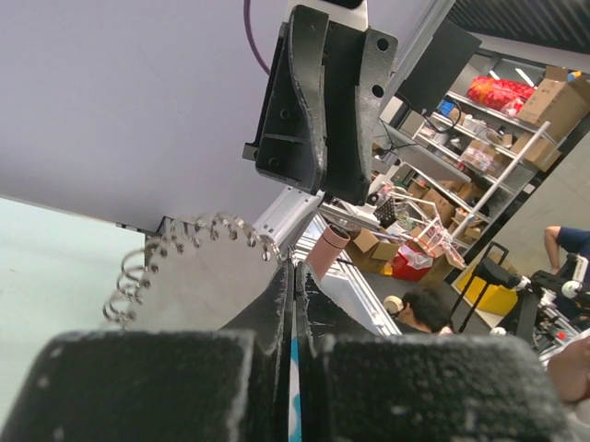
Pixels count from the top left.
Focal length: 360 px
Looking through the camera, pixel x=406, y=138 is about 959 millimeters away.
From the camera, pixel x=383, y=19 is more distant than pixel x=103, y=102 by 94 millimeters.
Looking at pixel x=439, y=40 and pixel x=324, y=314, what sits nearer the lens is pixel x=324, y=314.
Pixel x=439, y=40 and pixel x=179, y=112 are 672 millimeters apart.
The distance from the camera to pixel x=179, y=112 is 674 millimeters.
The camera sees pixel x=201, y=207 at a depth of 800 millimeters.
